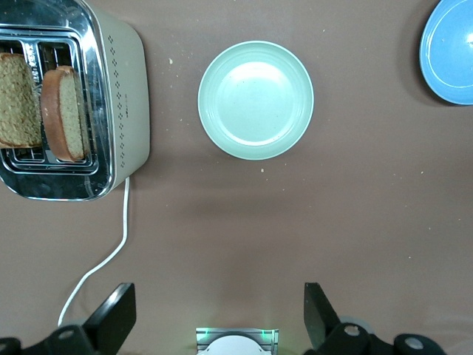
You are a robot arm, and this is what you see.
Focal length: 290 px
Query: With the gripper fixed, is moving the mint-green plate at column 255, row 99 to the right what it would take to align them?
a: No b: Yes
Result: a: No
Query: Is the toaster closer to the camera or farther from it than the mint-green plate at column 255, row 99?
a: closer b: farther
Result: a: closer
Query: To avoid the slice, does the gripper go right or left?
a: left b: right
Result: b: right
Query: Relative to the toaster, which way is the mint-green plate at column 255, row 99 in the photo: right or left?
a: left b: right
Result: b: right
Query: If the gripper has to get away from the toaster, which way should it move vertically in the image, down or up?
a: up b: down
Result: b: down
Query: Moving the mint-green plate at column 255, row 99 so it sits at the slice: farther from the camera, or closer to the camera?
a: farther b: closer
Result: b: closer
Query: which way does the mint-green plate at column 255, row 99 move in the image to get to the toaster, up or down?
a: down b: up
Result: b: up
